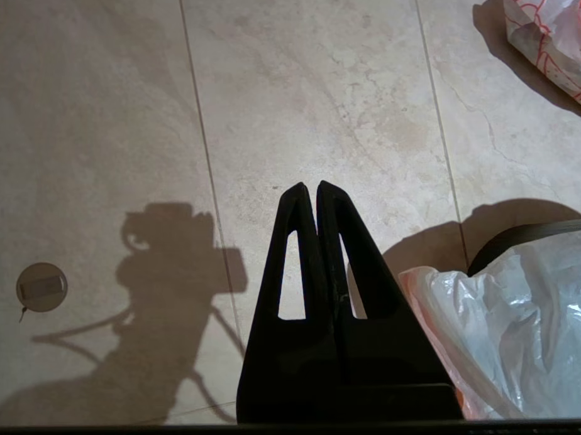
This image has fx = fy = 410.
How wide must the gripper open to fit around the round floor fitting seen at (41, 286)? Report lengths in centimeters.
6.0
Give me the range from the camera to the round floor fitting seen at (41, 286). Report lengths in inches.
19.5
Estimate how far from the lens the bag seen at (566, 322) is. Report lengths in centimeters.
25.3
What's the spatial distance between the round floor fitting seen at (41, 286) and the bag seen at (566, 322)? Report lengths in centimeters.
52.4
